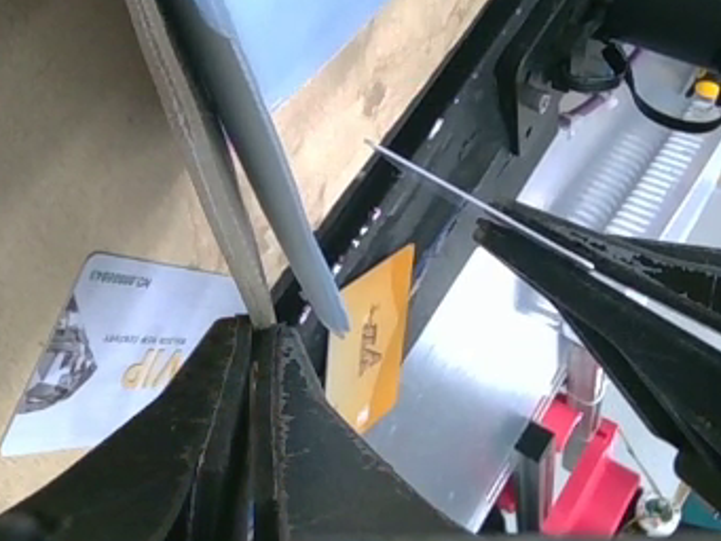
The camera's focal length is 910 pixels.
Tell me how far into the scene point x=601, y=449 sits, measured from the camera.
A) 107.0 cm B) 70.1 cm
A
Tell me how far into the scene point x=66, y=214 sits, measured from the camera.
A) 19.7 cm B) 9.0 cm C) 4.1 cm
A
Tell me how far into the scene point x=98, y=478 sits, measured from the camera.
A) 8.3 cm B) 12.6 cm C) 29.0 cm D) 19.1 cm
A
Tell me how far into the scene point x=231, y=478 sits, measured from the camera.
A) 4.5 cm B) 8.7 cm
B
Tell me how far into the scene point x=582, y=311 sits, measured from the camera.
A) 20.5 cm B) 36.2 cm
A
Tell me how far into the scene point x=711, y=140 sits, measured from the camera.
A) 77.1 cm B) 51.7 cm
A
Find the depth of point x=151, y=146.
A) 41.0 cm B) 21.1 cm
B
